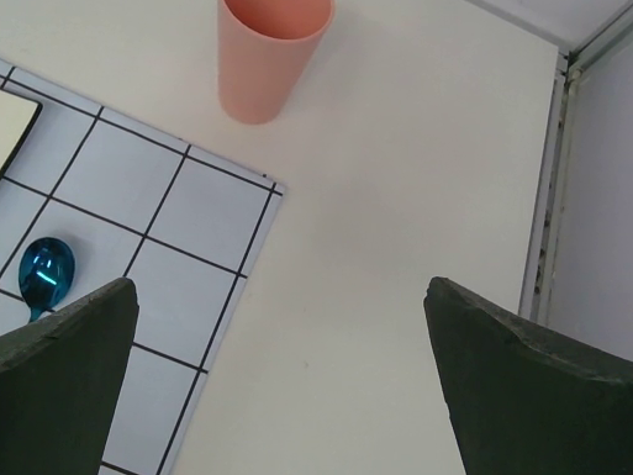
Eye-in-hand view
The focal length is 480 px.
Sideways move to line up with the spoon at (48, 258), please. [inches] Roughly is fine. 7 in to the left
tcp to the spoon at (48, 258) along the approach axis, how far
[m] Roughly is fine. Approximately 0.12 m
